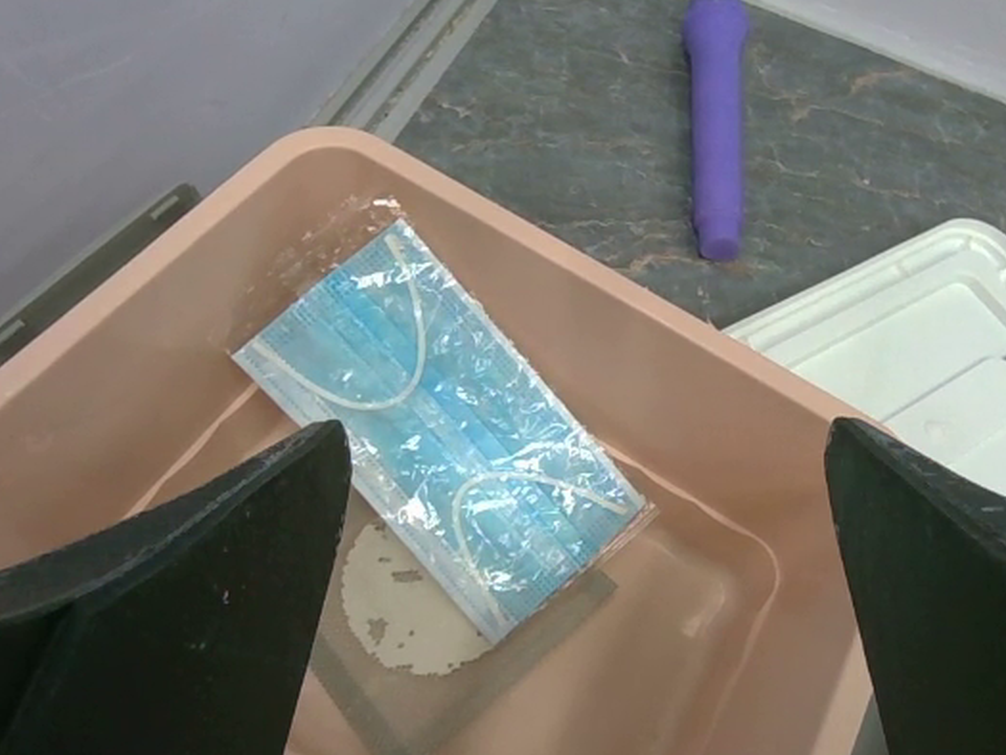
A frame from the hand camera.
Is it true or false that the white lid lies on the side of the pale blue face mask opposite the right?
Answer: false
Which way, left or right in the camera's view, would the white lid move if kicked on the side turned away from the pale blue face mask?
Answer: left
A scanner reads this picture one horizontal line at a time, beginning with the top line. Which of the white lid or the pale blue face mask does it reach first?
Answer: the white lid
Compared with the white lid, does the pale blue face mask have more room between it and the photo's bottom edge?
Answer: no
